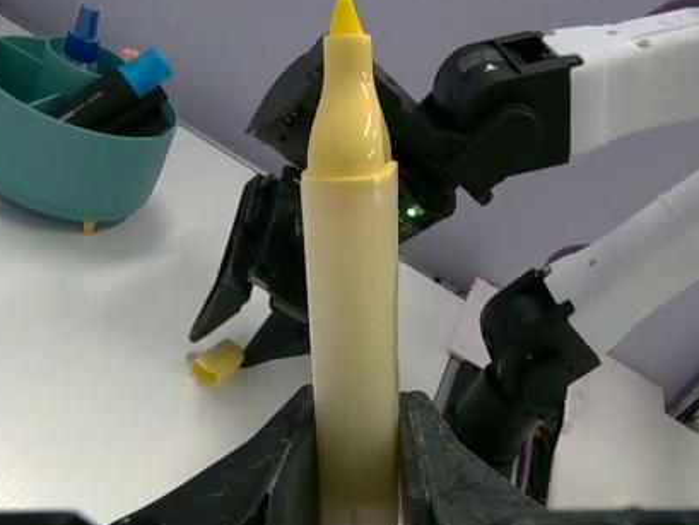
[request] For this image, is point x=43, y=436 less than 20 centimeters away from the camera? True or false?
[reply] False
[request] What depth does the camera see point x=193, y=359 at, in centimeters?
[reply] About 48.9 centimeters.
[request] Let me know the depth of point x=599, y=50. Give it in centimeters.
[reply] That's 37.0 centimeters.
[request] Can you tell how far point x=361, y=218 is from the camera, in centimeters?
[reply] That's 10.8 centimeters.
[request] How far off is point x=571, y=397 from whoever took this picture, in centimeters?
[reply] Roughly 69.6 centimeters from the viewpoint.
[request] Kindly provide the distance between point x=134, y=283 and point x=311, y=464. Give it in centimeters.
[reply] Somewhere around 43.9 centimeters.
